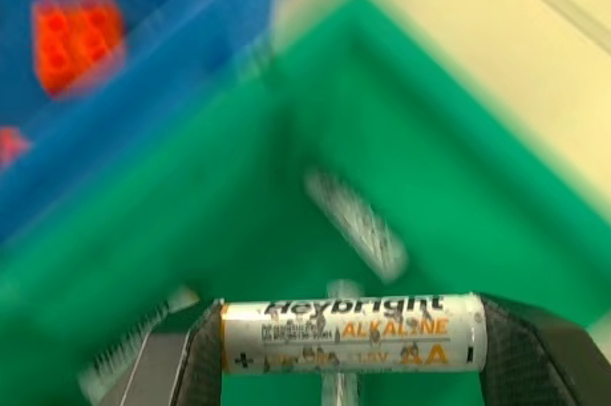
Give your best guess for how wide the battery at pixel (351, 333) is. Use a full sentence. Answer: The estimated width of the battery at pixel (351, 333) is 1.3cm.
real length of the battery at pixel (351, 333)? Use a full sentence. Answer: The span of the battery at pixel (351, 333) along its longest direction is 4.6cm.
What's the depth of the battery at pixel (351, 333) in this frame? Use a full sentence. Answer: The camera sees the battery at pixel (351, 333) at a depth of 9.3cm.
